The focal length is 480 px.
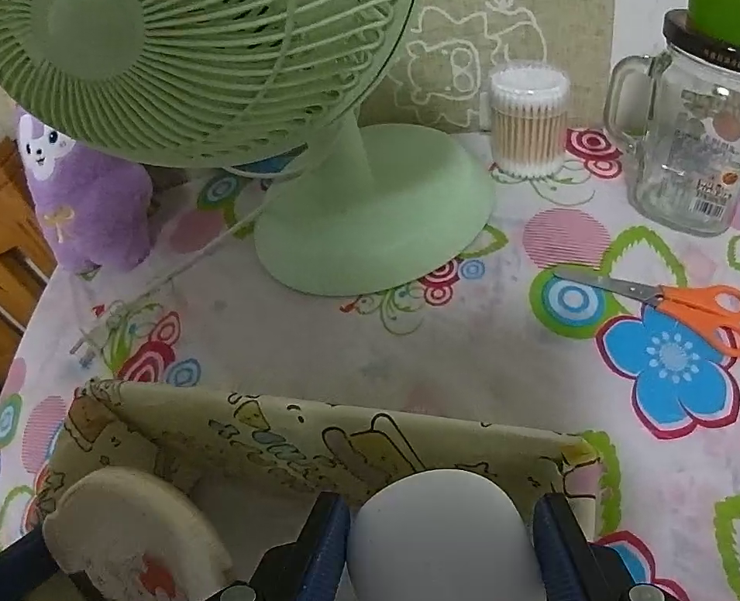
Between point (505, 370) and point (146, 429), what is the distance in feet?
0.582

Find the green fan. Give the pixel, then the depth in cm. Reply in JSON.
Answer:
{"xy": [368, 219], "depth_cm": 30.8}

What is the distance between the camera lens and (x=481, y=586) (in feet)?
0.308

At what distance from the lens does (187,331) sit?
318 mm

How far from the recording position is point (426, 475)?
11.3 centimetres

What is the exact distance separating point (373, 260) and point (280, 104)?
0.452 feet

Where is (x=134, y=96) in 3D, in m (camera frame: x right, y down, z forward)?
(-0.092, -0.082, 0.157)

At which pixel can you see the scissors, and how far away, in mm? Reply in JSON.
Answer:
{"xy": [678, 308], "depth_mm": 237}

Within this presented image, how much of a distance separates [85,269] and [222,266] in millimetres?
168

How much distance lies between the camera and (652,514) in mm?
174

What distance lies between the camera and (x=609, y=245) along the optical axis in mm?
277

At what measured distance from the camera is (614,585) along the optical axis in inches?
2.56

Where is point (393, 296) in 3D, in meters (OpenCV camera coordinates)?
(0.014, -0.003, 0.290)

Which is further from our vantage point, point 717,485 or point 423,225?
point 423,225

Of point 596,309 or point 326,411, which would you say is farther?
point 596,309

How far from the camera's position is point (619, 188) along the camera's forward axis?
30.9 cm

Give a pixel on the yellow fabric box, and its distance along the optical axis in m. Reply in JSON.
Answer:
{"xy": [321, 432], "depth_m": 0.143}

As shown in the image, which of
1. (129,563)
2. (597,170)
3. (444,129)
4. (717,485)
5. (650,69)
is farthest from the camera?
(444,129)

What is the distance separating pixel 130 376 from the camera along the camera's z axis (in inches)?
12.12

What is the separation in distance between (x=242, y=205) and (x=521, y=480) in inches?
13.17
